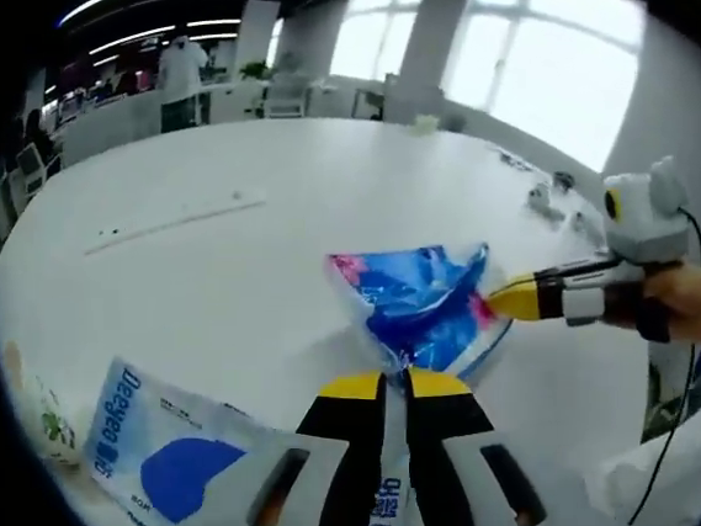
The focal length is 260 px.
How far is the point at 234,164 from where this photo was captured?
442 mm

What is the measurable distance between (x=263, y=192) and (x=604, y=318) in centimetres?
42.3

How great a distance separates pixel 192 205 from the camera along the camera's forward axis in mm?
320

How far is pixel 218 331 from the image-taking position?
7.48 inches

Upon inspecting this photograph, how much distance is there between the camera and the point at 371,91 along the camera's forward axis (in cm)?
238.4

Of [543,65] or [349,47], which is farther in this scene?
[349,47]

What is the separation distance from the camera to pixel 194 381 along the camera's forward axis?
153 mm

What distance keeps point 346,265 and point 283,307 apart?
92mm

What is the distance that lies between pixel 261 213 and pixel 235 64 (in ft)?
17.19

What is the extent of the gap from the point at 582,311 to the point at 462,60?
8.938 ft

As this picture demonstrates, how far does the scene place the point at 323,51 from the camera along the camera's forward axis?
3372mm

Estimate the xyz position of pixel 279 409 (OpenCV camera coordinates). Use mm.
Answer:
(-51, 98, 153)

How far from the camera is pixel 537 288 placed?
0.499 feet

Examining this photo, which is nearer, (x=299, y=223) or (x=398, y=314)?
(x=398, y=314)

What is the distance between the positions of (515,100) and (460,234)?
2.17 meters

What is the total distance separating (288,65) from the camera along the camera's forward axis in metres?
3.96

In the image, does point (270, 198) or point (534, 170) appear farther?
point (534, 170)

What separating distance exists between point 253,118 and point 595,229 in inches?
122.75

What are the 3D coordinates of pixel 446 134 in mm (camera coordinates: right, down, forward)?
(462, -642, 1128)

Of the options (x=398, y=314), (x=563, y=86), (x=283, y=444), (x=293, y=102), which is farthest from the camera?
(x=293, y=102)

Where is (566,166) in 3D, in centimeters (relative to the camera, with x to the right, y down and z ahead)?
(166.7, -76.9, 143.4)

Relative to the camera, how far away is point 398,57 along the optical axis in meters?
2.36

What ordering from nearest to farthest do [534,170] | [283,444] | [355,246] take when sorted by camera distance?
1. [283,444]
2. [355,246]
3. [534,170]
